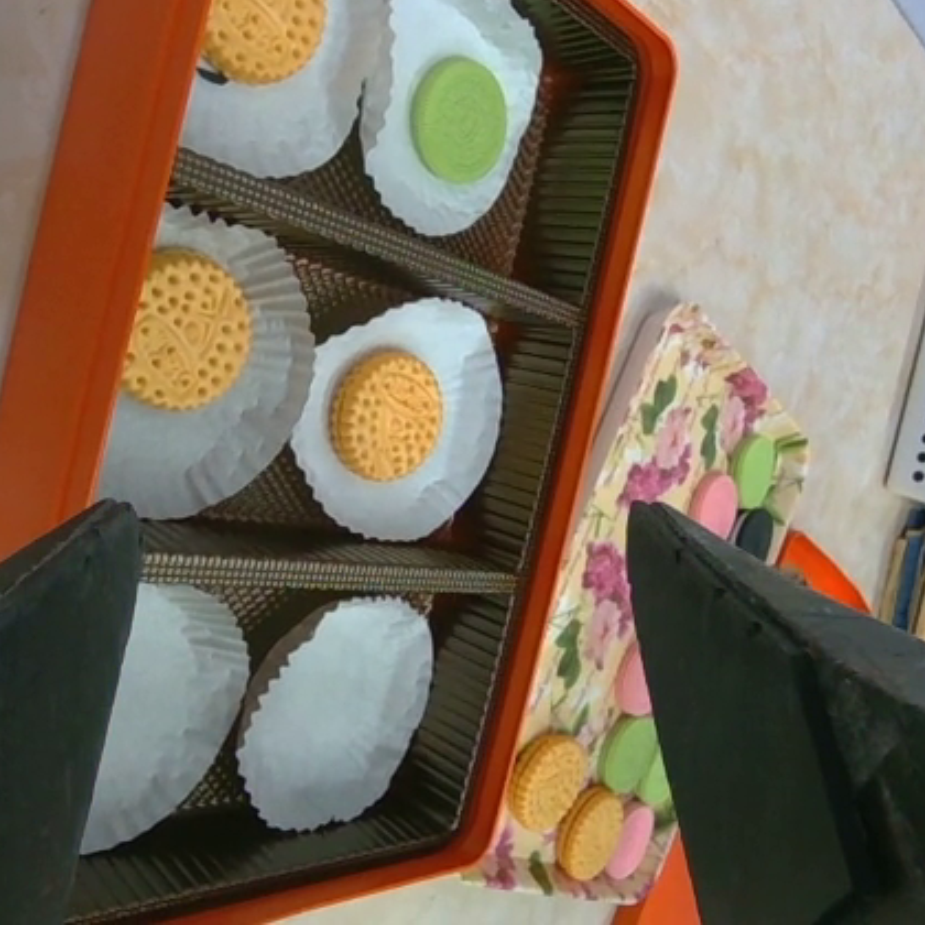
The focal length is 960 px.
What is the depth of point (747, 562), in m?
0.115
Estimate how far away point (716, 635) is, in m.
0.108
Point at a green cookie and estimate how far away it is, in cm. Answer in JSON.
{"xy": [456, 111], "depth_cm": 35.0}
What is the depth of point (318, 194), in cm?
31.9
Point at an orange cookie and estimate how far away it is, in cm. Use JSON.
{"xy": [553, 760], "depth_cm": 46.2}
